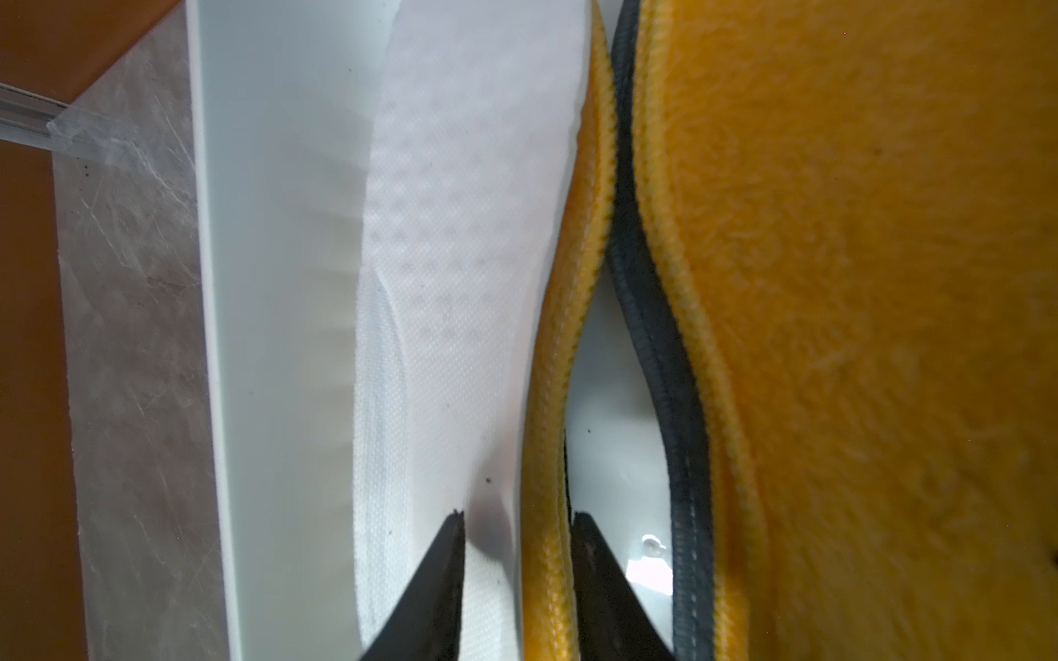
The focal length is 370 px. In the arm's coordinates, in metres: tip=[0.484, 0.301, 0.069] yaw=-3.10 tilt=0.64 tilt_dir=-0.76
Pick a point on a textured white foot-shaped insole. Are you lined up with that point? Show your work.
Textured white foot-shaped insole: pixel (486, 63)
Spot straight below the gripper: (520, 535)
Gap right in the image ≈ -0.012 m
Gap up in the image ≈ 0.117 m
Image right, in the arm's axes = (cos(yaw), sin(yaw)) = (cos(-3.10), sin(-3.10)) = (-0.999, -0.042)
Image up, in the arm's axes = (-sin(yaw), cos(yaw)) = (0.042, -0.999)
Move = gap right × image right + gap up × image up = -0.012 × (-0.999, -0.042) + 0.117 × (0.042, -0.999) = (0.017, -0.116) m
Target = tip + move = (0.484, 0.301) + (0.017, -0.116) = (0.501, 0.185) m
Length of the move = √(0.017² + (-0.116)²) = 0.117 m
Lined up (within 0.02 m)? 0.117 ≥ 0.02, so no
